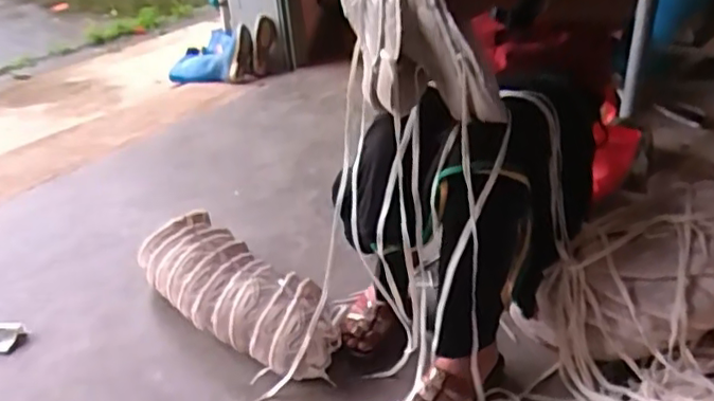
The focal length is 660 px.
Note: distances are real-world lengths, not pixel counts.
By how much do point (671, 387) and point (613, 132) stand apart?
57.9cm

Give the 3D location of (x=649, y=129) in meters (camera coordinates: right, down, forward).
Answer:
(0.811, -0.196, 1.823)

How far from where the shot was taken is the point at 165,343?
50.97 inches

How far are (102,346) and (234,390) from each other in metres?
0.304

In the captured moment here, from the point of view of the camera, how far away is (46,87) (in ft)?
8.026

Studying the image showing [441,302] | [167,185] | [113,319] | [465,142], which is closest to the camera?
[465,142]

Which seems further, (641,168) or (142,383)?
(641,168)

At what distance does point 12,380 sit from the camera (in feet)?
3.959

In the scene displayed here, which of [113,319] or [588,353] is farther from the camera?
[113,319]

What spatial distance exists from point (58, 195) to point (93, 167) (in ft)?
0.427

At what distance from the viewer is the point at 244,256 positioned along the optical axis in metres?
1.327

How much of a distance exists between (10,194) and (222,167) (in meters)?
0.573

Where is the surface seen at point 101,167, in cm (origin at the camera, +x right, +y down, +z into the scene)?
(-72.6, -9.3, 186.9)

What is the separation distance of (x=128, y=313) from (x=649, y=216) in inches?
39.79

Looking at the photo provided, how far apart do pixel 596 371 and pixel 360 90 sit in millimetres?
611

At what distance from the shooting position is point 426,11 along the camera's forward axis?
2.848 feet

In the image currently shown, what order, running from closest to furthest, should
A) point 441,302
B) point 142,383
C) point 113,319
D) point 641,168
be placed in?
point 441,302
point 142,383
point 113,319
point 641,168

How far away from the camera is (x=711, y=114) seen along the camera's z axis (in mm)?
1908

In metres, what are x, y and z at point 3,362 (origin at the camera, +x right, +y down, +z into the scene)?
(-0.677, 0.311, 1.250)

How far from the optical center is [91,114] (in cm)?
223.8

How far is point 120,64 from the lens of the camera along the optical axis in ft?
8.379

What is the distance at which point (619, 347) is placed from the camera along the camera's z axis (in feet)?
3.399
